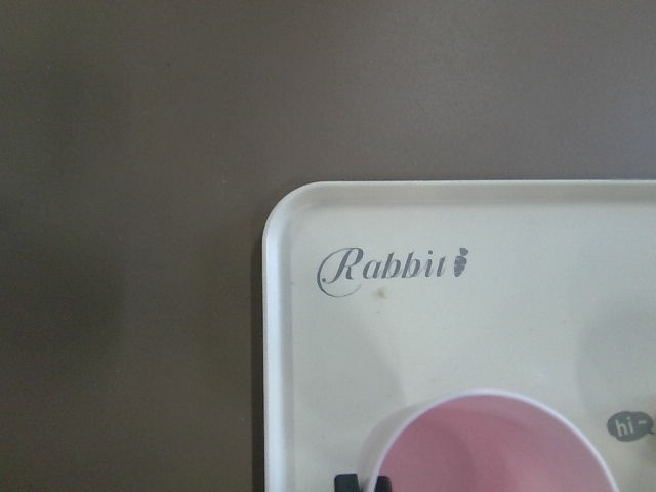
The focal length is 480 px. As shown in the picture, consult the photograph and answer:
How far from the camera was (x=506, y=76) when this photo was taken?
0.982 ft

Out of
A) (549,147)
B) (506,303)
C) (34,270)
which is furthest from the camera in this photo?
(549,147)

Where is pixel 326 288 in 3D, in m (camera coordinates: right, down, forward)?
(-0.001, 0.022, 0.262)

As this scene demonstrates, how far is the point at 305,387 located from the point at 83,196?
158 mm

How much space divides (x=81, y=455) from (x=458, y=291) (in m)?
0.21

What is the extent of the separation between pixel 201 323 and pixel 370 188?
118 millimetres

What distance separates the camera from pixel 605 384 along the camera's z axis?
270mm

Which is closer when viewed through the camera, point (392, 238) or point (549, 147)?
point (392, 238)

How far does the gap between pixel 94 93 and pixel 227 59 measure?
0.08 metres

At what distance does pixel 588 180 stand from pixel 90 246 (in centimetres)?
28.6

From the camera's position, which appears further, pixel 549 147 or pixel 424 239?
pixel 549 147

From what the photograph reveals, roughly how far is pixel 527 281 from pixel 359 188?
112 millimetres

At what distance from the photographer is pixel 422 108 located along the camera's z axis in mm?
289

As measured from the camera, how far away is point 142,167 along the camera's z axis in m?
0.26

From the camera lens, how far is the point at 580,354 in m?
0.27

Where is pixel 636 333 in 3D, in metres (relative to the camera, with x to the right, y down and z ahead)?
(0.180, 0.050, 0.278)

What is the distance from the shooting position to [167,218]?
26.0 cm

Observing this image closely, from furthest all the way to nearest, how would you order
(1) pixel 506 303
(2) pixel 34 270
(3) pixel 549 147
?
1. (3) pixel 549 147
2. (1) pixel 506 303
3. (2) pixel 34 270

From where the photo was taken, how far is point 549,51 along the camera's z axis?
1.005 ft

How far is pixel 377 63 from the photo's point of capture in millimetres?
291

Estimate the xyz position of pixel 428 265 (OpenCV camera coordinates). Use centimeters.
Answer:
(5.7, 1.0, 27.1)

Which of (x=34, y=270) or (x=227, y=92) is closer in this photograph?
(x=34, y=270)

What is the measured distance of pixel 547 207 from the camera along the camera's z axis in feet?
0.94
